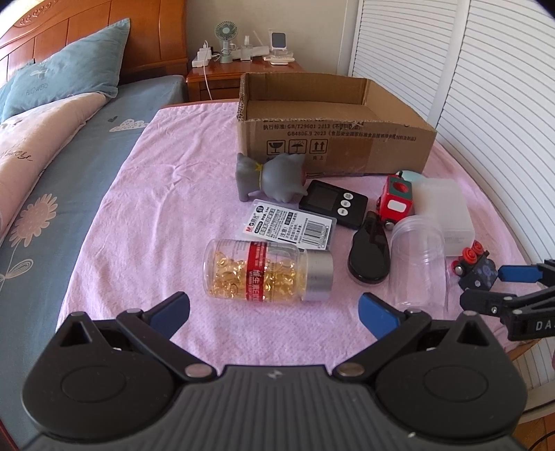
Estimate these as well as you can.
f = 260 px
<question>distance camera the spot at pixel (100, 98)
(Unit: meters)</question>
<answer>0.67 m.</answer>
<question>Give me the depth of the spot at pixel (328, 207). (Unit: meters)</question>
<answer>0.27 m.</answer>
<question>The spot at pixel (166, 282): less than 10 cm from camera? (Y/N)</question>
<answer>N.</answer>
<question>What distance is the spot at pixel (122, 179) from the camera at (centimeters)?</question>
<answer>30 cm.</answer>
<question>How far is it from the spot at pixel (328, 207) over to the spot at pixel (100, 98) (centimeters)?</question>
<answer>91 cm.</answer>
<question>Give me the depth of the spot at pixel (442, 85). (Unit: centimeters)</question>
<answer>54 cm.</answer>
